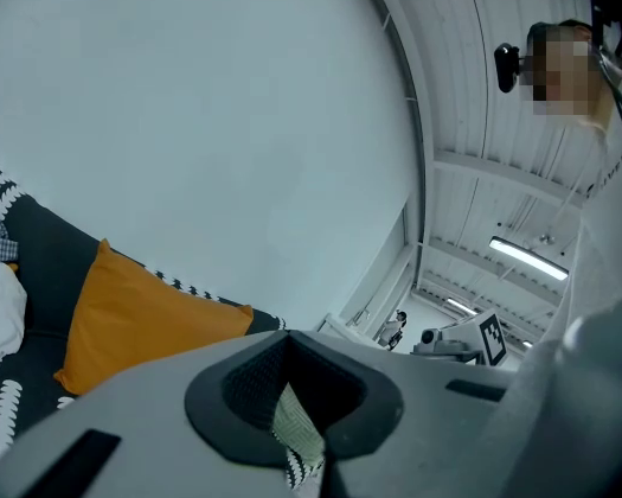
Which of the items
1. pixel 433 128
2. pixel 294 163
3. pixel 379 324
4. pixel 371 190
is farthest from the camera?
pixel 379 324

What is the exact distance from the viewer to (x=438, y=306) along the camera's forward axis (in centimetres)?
471.3

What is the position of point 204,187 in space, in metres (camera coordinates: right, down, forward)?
(-0.335, -0.196, 0.488)

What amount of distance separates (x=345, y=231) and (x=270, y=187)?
642 mm

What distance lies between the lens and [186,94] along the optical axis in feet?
1.102

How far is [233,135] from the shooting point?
0.491 m

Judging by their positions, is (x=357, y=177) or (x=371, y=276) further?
(x=371, y=276)

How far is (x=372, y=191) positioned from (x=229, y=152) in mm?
1043

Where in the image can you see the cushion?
(135,318)

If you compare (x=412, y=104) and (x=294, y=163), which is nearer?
(x=294, y=163)

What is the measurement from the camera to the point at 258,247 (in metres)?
0.724

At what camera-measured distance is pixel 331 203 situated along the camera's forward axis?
966 millimetres

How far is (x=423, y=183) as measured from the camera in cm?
221.1

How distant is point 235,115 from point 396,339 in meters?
4.508

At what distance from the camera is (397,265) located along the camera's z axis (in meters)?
3.100

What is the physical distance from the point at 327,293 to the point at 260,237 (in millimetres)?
765

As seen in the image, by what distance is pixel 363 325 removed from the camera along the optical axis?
292.8 centimetres

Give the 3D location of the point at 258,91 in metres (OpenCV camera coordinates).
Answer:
(-0.165, -0.550, 0.482)
